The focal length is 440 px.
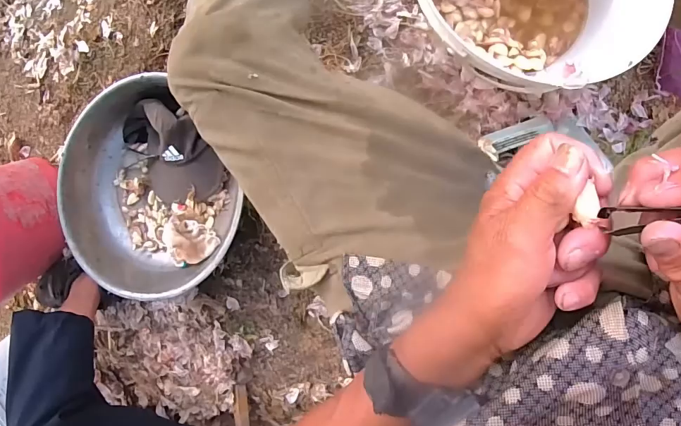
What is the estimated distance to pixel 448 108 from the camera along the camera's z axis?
0.648m

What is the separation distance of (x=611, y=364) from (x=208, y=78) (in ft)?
1.309

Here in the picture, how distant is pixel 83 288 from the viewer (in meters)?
0.802

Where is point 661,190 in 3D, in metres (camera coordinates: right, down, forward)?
(0.146, -0.017, 0.162)

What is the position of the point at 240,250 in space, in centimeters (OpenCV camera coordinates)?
(-20.0, 6.9, 84.8)

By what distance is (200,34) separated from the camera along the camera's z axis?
0.392 metres

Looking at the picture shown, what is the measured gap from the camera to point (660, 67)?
0.572m

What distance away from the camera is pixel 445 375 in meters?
0.241

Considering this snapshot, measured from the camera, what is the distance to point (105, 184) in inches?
30.47

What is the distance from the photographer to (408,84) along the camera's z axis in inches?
26.51

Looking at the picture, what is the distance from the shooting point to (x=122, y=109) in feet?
2.428

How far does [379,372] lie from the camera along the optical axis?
0.849 feet

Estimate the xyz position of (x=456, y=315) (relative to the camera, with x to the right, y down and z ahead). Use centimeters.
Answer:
(6.3, 5.5, 22.7)
